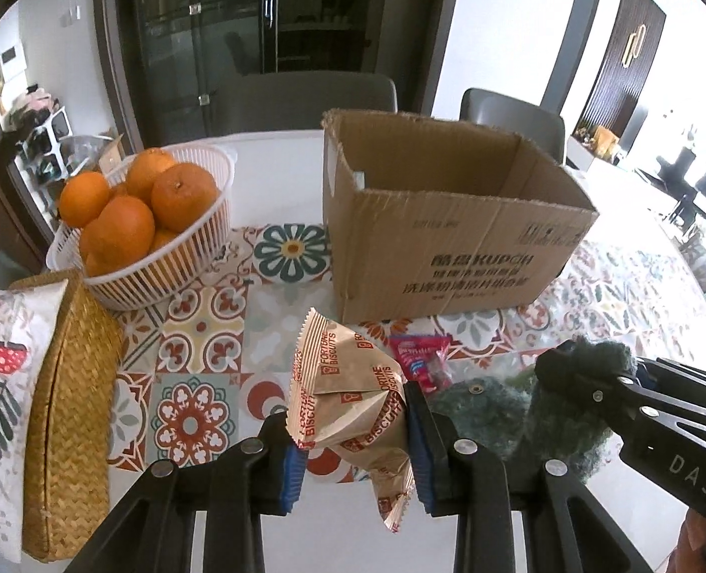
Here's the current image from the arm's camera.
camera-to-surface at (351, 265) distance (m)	0.22
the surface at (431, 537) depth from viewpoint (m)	0.18
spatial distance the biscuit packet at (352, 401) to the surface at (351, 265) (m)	0.14
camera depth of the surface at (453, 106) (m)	1.25
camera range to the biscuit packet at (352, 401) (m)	0.09
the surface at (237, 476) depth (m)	0.06
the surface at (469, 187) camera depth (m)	0.35
